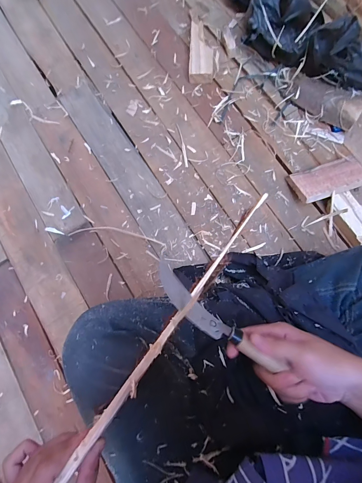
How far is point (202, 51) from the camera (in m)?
0.679
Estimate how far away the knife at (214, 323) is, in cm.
29.7
